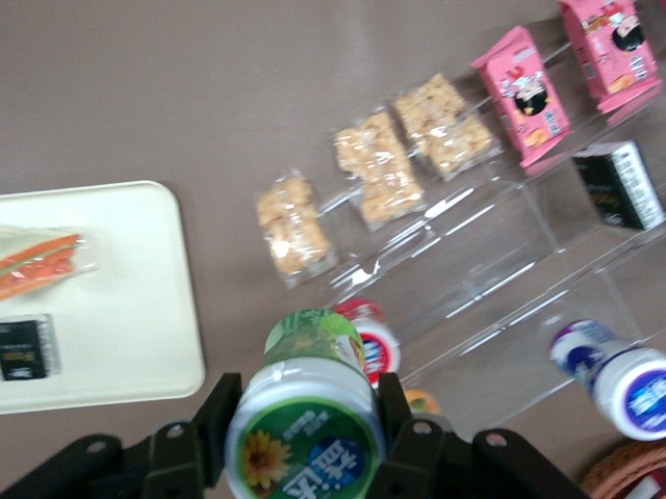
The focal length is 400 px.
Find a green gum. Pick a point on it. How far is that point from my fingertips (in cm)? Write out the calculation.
Where the fingertips would meet: at (312, 387), depth ≈ 15.5 cm
Green gum: at (308, 421), depth ≈ 12.6 cm
Forward = object depth - fingertip depth = 12.6 - 15.5 = -2.9 cm
Right of the fingertips ≈ 0.1 cm
Down from the fingertips ≈ 0.1 cm
Distance = sqrt(forward^2 + right^2 + down^2) = sqrt((-2.9)^2 + 0.1^2 + 0.1^2) = 2.9 cm
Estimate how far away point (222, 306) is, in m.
0.484
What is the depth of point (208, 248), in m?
0.474
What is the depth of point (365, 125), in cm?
42.2
